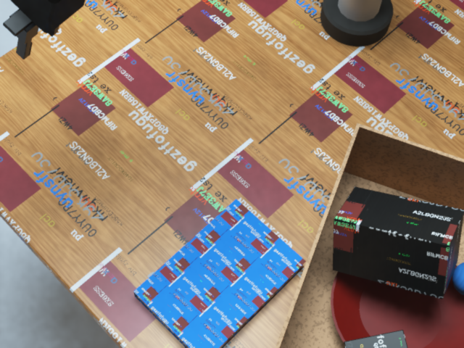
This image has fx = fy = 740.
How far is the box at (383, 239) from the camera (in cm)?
85.7
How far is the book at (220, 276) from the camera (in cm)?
94.2
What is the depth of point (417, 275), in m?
0.849
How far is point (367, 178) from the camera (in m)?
1.014
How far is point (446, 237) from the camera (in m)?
0.823
